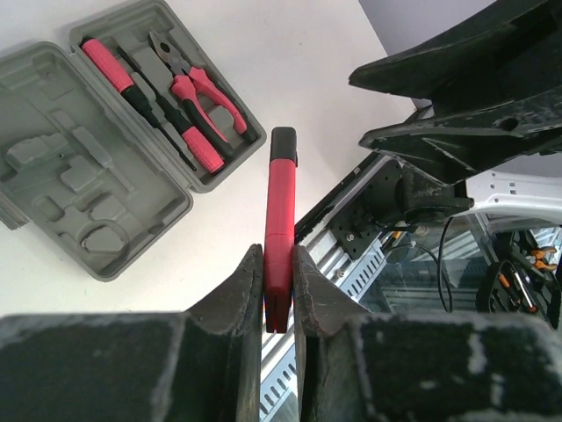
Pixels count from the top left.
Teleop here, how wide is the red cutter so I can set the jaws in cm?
approximately 1.4 cm
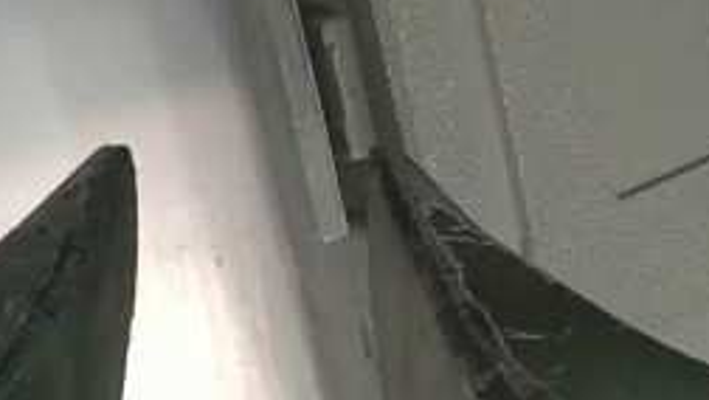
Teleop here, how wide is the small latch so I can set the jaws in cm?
approximately 1.3 cm
